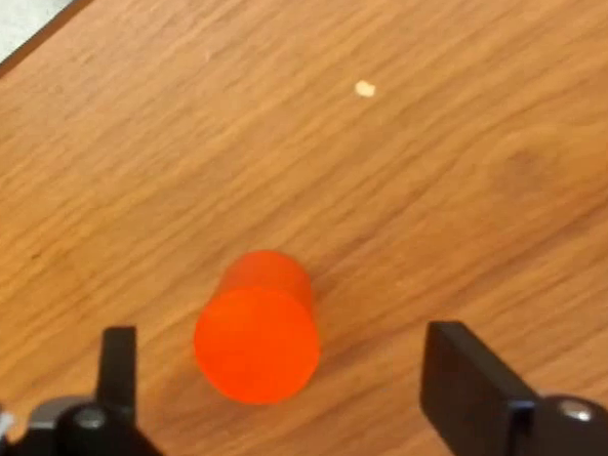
Relative to the camera, is pixel (348, 273) farther off than pixel (91, 407)?
Answer: Yep
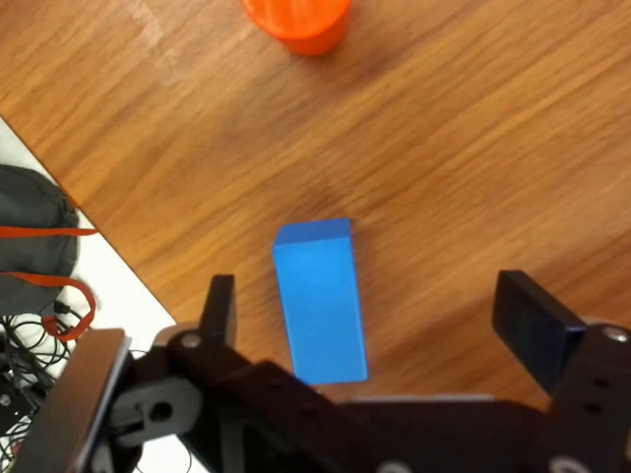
Relative to the camera, is the blue block located at (321, 309) farther off than pixel (189, 374)?
Answer: Yep
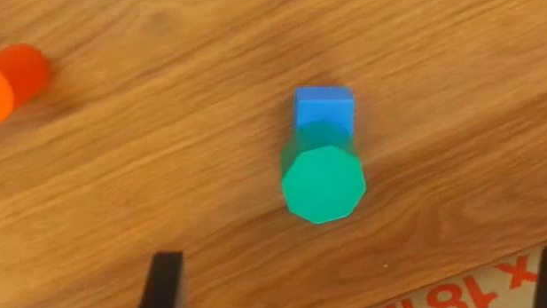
Relative to the camera, is pixel (318, 195) farther off than pixel (199, 233)?
Answer: Nope
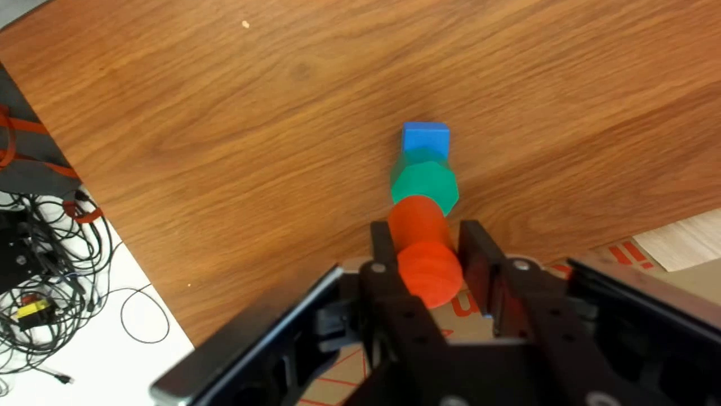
Relative to the camera, is pixel (324, 166) farther off than pixel (290, 363)?
Answer: Yep
